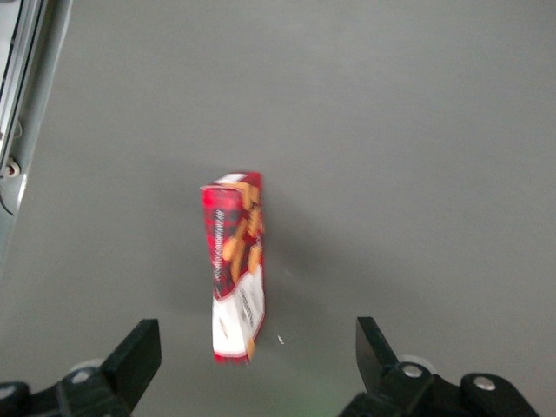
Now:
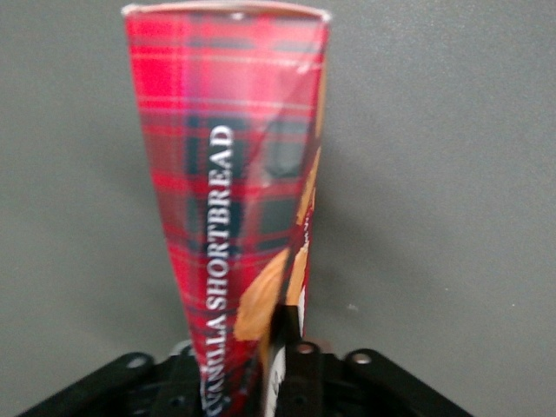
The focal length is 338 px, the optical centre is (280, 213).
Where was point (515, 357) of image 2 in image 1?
[361, 282]
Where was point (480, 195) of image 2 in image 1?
[320, 213]
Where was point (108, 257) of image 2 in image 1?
[176, 266]
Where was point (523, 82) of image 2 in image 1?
[320, 171]
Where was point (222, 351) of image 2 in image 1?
[220, 260]
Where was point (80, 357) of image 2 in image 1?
[166, 321]
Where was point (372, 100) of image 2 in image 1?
[269, 185]
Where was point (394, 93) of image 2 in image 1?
[277, 182]
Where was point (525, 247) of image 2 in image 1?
[345, 231]
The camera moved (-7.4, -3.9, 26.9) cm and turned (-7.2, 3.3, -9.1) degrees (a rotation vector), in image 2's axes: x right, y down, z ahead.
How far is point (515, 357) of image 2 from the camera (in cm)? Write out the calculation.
In image 1: (361, 282)
Lens distortion: small
With the camera's turn undone = (361, 282) rotated by (7.2, -3.3, 9.1) degrees = (331, 248)
Shift in x = 331 - 515 = -184 px
Pixels from centre = 331 - 280 = 51 px
Depth = (focal length · move right - pixels from centre · move ahead) / shift = (338 · (-7.4) - 51 · 26.9) / (-184) = (-2501.2 - 1371.9) / (-184) = -3873.1 / (-184) = 21.0 cm
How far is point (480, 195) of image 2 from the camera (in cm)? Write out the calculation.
In image 1: (320, 213)
Lens distortion: small
With the camera's turn undone = (320, 213) rotated by (7.2, -3.3, 9.1) degrees = (304, 175)
Shift in x = 304 - 480 = -176 px
Pixels from centre = 304 - 280 = 24 px
Depth = (focal length · move right - pixels from centre · move ahead) / shift = (338 · (-7.4) - 24 · 26.9) / (-176) = (-2501.2 - 645.6) / (-176) = -3146.8 / (-176) = 17.9 cm
